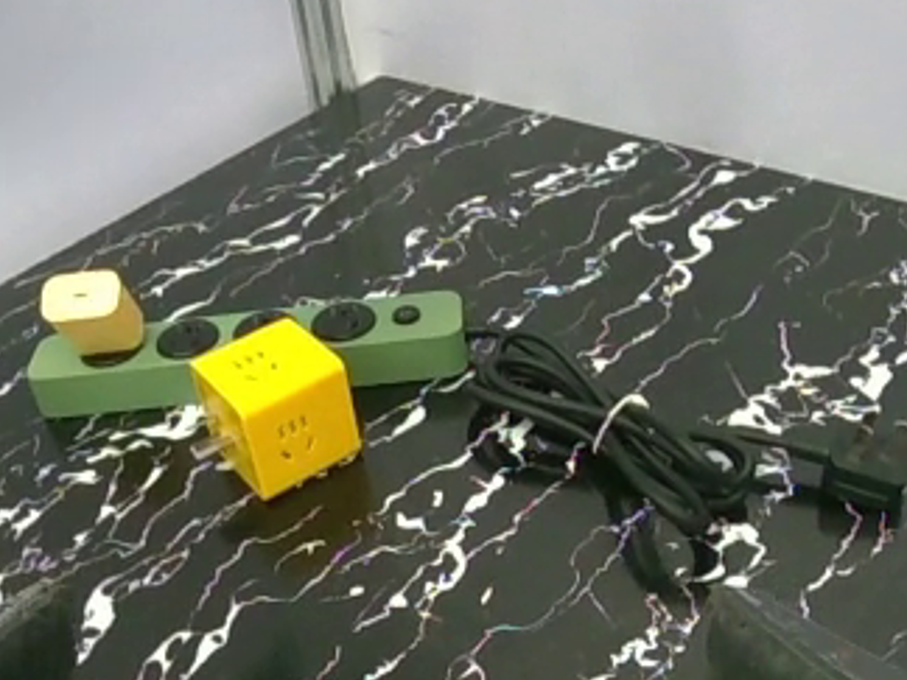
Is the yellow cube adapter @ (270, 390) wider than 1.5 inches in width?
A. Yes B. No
A
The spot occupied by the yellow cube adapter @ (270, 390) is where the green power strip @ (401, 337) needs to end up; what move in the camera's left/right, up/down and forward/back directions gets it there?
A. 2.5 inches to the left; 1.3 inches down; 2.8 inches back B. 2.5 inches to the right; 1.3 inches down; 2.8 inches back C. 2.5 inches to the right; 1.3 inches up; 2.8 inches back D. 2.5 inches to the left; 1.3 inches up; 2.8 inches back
A
